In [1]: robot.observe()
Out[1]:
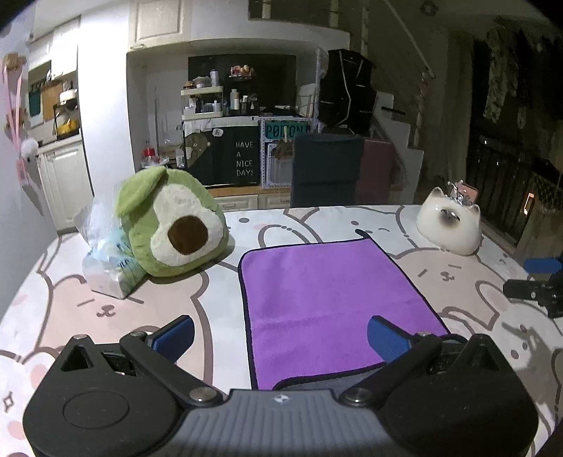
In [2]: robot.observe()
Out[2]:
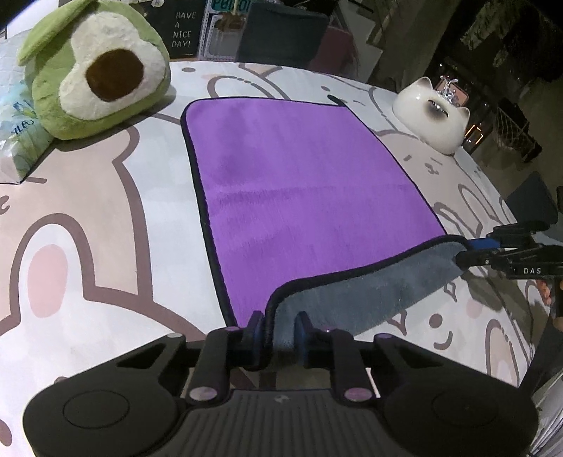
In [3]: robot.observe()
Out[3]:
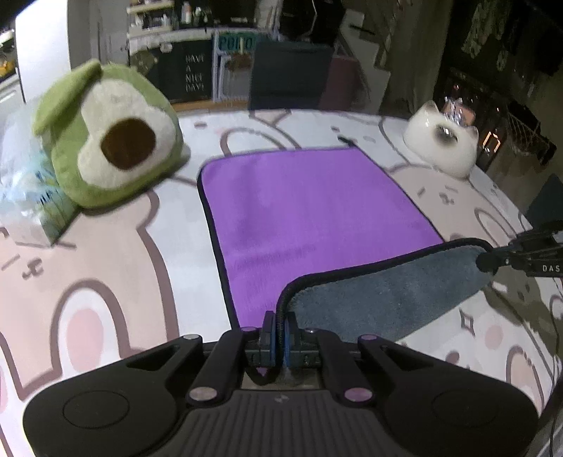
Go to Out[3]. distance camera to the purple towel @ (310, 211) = 307 mm
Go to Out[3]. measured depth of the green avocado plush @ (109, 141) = 227 mm
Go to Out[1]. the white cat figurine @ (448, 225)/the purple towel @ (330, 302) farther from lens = the white cat figurine
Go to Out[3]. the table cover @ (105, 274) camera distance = 221 mm
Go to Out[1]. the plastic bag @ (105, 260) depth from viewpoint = 345 mm
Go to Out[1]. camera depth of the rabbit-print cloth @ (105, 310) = 352 mm
